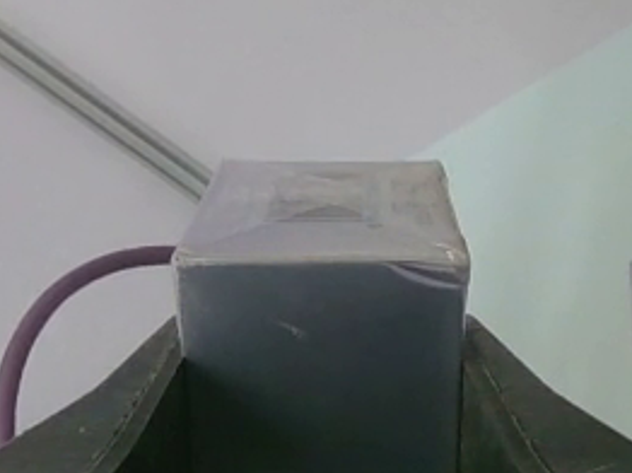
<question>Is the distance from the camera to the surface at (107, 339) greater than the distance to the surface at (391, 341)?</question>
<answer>yes</answer>
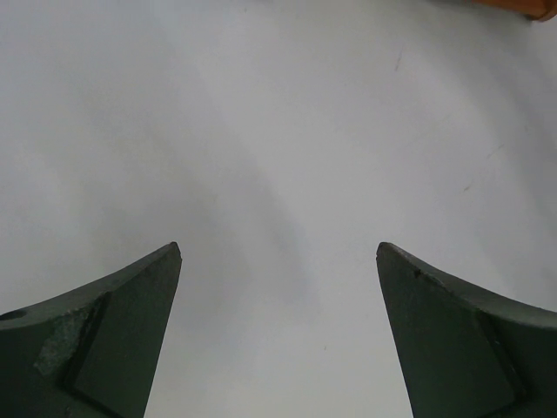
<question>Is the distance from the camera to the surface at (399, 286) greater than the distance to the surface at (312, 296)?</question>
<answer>no</answer>
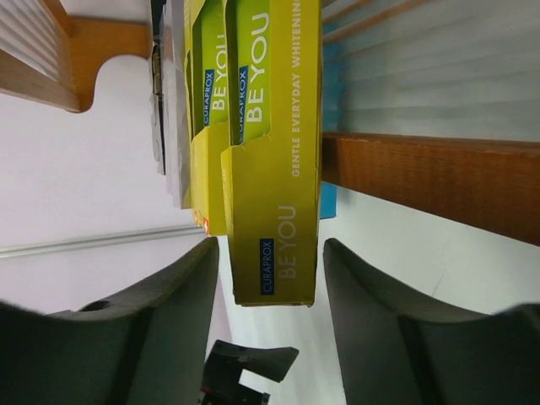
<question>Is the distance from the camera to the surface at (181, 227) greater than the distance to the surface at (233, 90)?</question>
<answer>yes</answer>
